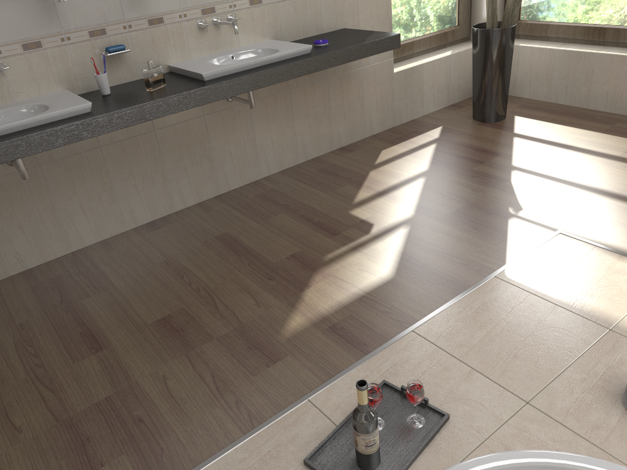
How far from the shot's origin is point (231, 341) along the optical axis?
2122mm

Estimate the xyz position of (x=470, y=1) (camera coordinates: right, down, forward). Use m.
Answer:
(1.27, -1.89, 4.39)

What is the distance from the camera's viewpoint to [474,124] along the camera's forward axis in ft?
12.9

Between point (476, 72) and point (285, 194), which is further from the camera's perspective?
point (476, 72)

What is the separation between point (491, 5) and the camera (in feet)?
11.5

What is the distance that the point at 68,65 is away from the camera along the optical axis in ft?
8.49

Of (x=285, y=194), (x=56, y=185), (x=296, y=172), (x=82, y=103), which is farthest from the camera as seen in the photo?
(x=296, y=172)

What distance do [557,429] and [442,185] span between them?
174 centimetres

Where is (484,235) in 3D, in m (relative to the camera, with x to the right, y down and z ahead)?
(0.82, 0.00, 2.60)

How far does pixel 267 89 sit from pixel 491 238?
1.62 meters

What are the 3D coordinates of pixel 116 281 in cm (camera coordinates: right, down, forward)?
(-94, 22, 260)

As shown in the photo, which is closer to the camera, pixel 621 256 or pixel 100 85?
pixel 621 256

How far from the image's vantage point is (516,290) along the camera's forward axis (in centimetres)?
221

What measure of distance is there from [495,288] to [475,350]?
395 millimetres

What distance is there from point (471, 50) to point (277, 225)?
8.08ft

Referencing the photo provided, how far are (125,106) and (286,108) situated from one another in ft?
4.19

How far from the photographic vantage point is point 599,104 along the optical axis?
3.89m

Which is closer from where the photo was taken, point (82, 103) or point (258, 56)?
point (82, 103)

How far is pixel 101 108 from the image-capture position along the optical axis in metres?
2.38

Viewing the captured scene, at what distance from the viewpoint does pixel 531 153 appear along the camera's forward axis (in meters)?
3.37

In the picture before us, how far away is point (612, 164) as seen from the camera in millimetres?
3122

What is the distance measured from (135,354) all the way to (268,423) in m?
0.68

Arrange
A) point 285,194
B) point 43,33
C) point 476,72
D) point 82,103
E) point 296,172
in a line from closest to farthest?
point 82,103 < point 43,33 < point 285,194 < point 296,172 < point 476,72
